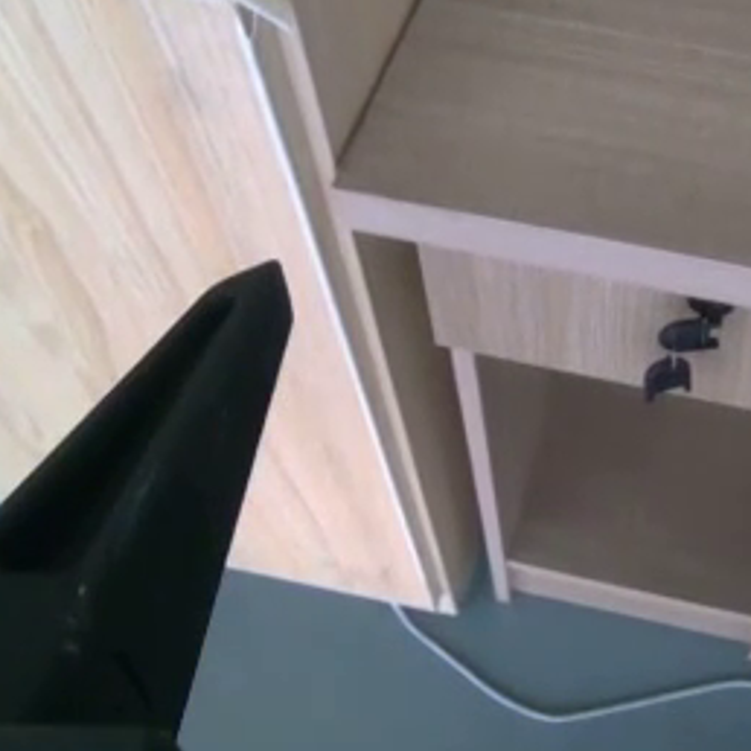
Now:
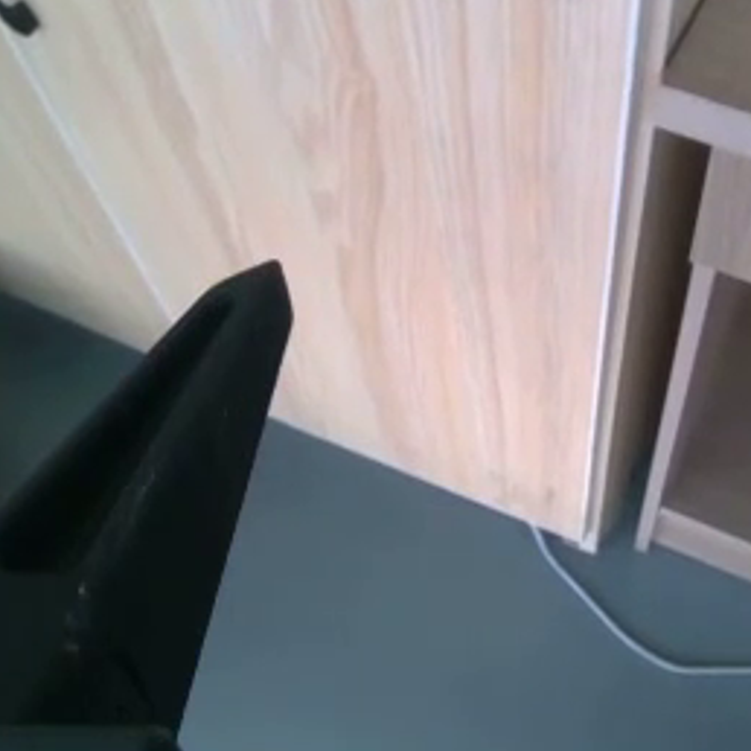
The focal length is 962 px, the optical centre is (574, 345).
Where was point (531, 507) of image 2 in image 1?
[373, 585]
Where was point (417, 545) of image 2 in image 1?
[270, 637]
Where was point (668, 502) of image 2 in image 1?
[513, 555]
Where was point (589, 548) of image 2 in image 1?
[448, 611]
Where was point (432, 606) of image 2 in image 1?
[293, 700]
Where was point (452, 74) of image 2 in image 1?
[116, 198]
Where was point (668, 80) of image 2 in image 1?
[339, 181]
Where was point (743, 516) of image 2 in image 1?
[593, 555]
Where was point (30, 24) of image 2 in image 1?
out of view
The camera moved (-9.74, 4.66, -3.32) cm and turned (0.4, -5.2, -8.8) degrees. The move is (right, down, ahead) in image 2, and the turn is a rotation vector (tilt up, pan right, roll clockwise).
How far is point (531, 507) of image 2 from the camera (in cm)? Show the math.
Match in image 1: (373, 585)
Lens distortion: small
Without the rotation = (373, 585) rotated by (-0.4, 5.2, 8.8) degrees = (428, 562)
Shift in x = 428 - 531 = -103 px
Pixels from centre = 428 - 574 = -146 px
Depth = (focal length * move right - pixels from centre * move ahead) / shift = (962 * (-9.74) - (-146) * (-3.32)) / (-103) = (-9369.88 - 484.72) / (-103) = -9854.6 / (-103) = 95.7 cm
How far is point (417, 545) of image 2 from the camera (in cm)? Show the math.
Match in image 1: (270, 637)
Lens distortion: small
Without the rotation = (270, 637) rotated by (-0.4, 5.2, 8.8) degrees = (323, 594)
Shift in x = 323 - 417 = -94 px
Pixels from centre = 323 - 574 = -251 px
Depth = (focal length * move right - pixels from centre * move ahead) / shift = (962 * (-9.74) - (-251) * (-3.32)) / (-94) = (-9369.88 - 833.32) / (-94) = -10203.2 / (-94) = 108.5 cm
